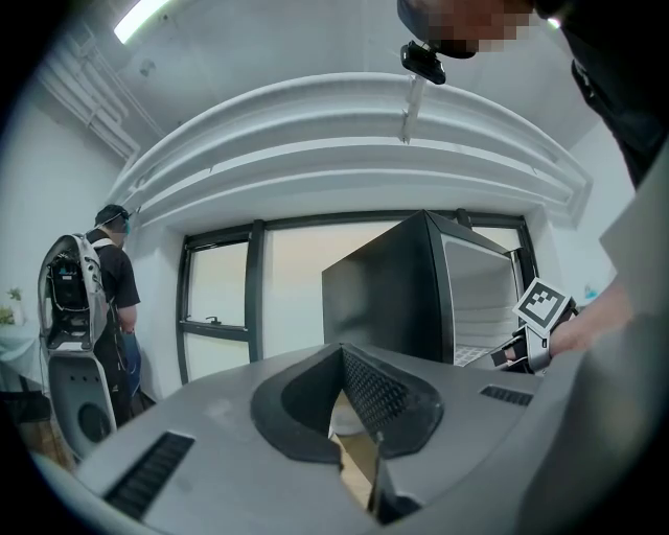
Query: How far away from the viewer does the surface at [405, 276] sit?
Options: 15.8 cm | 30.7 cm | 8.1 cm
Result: 15.8 cm
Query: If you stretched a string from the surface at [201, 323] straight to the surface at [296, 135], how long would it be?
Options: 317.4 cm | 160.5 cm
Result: 160.5 cm
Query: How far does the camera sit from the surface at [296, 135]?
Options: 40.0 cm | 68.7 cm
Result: 68.7 cm
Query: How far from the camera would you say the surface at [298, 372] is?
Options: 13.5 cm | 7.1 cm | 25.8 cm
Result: 7.1 cm
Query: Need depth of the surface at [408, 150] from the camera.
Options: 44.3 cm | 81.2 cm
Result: 81.2 cm
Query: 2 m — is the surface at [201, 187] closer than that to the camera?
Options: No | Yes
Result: Yes
